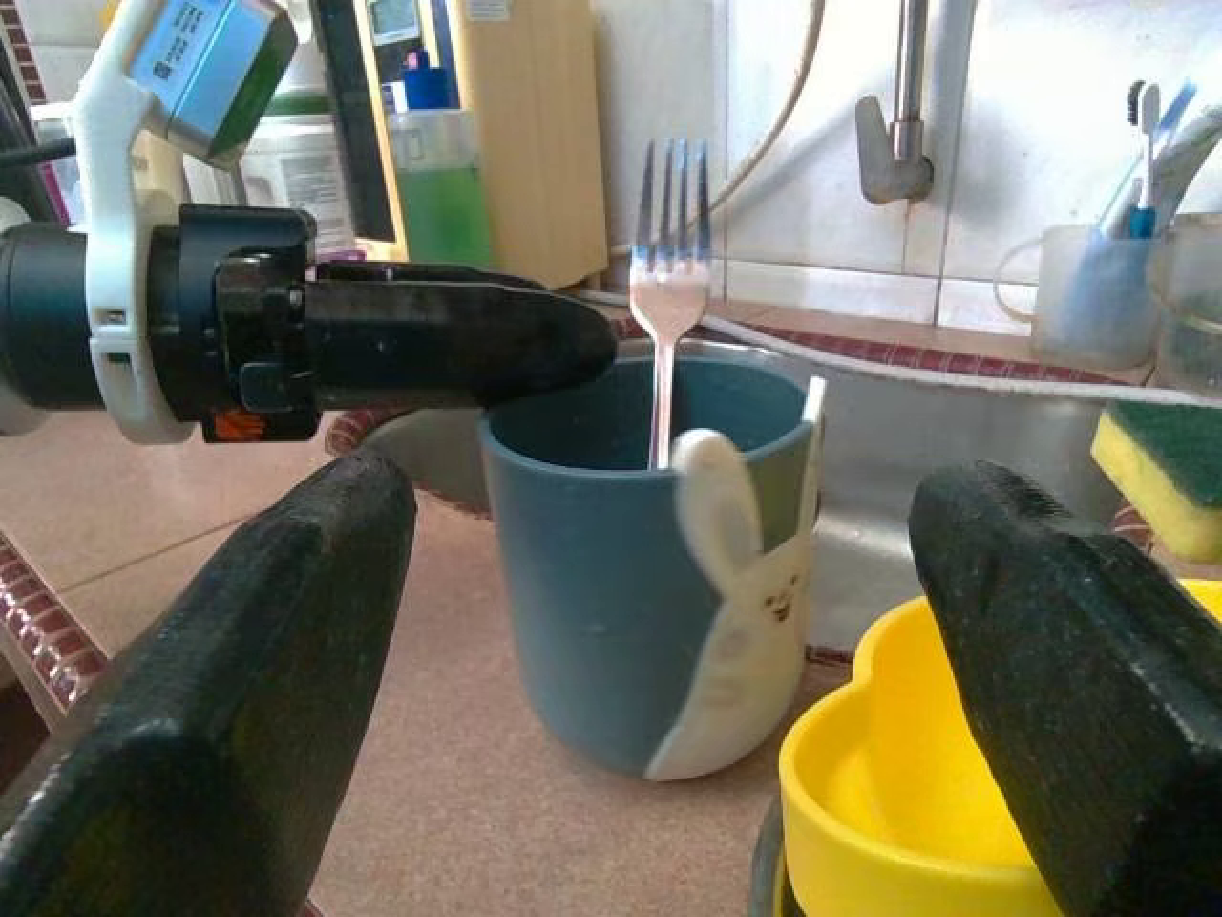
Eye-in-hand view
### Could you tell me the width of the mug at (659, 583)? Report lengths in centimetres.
7.2 centimetres wide.

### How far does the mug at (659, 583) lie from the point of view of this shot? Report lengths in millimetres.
Around 163 millimetres.

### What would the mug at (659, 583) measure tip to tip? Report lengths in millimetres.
It's 112 millimetres long.

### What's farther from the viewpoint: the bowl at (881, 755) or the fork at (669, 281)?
The fork, it's more distant.

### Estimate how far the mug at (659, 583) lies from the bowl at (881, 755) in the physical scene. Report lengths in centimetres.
Straight line: 5.4 centimetres.

